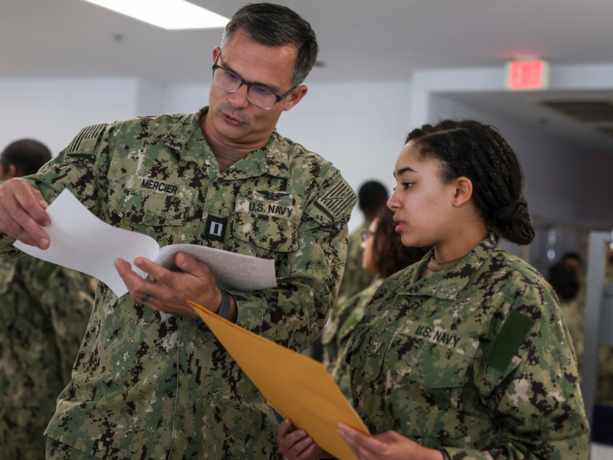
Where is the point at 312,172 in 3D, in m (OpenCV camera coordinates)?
(0.01, -0.14, 1.70)

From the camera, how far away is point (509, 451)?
120cm

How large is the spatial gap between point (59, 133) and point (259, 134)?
7.01m

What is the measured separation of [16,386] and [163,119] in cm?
184

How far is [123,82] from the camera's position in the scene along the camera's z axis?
785 centimetres

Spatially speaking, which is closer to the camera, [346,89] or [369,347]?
[369,347]

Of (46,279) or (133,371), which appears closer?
(133,371)

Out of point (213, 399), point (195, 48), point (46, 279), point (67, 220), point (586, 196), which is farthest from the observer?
point (586, 196)

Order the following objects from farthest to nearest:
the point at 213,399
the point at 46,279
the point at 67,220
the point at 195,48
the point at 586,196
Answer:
the point at 586,196
the point at 195,48
the point at 46,279
the point at 213,399
the point at 67,220

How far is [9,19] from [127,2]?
4.24 feet

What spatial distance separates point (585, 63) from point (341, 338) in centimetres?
435

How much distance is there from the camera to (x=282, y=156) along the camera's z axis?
67.0 inches

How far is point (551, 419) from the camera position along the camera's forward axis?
3.88 feet

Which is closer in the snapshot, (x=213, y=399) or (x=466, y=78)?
(x=213, y=399)

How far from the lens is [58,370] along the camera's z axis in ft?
10.0

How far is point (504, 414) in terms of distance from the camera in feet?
4.09

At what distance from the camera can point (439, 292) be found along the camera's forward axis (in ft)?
4.59

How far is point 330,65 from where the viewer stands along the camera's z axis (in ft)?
21.9

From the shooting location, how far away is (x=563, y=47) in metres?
5.61

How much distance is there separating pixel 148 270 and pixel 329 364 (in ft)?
5.99

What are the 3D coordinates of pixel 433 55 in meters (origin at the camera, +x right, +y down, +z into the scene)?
(1.06, -1.46, 6.13)

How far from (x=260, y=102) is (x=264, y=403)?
685mm

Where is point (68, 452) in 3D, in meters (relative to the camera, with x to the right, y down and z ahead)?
(-0.49, 0.46, 1.51)
